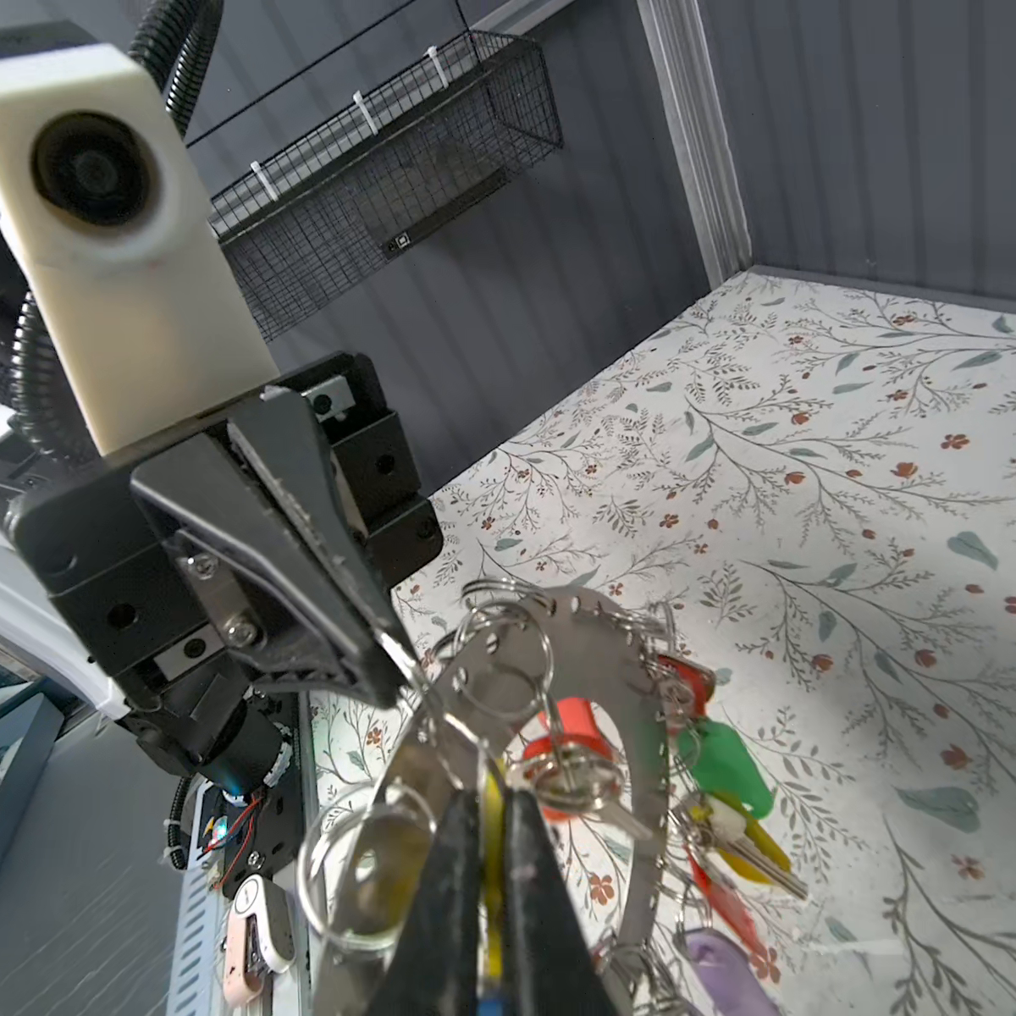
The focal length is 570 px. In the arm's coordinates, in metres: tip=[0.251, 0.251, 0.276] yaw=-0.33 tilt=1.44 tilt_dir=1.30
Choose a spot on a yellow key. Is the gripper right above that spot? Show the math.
Yellow key: pixel (492, 880)
Where the gripper would land: below the picture
Offset right in the picture ≈ 0.006 m
Offset up in the picture ≈ -0.014 m (measured parallel to the ground, though from here the point appears above the landing spot)
Picture right, in the arm's axes = (cos(yaw), sin(yaw)) = (cos(-0.33), sin(-0.33)) = (0.946, -0.324)
Picture up, in the arm's axes = (-sin(yaw), cos(yaw)) = (0.324, 0.946)
Move = offset right * picture right + offset up * picture up = 0.006 * (0.946, -0.324) + (-0.014) * (0.324, 0.946) = (0.001, -0.015) m
Goal = tip + move = (0.251, 0.251) + (0.001, -0.015) = (0.252, 0.236) m
Distance to move = sqrt(0.001^2 + (-0.015)^2) = 0.015 m
Lined up (within 0.02 m)? 0.015 < 0.02, so yes
